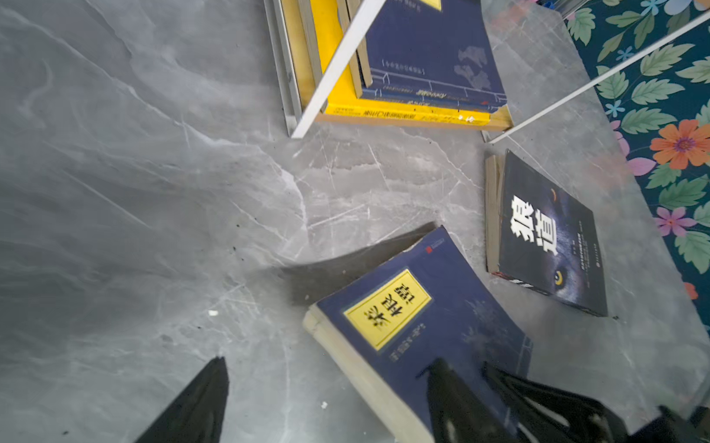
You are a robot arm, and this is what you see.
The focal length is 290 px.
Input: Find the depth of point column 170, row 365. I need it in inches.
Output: 6.9 inches
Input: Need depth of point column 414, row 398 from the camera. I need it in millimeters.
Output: 170 millimeters
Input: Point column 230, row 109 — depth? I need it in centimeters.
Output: 23.3 centimeters
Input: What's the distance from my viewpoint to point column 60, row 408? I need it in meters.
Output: 0.147 meters
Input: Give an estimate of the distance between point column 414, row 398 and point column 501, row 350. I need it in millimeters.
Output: 117 millimeters
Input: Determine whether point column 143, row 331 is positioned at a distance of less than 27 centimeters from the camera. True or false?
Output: true
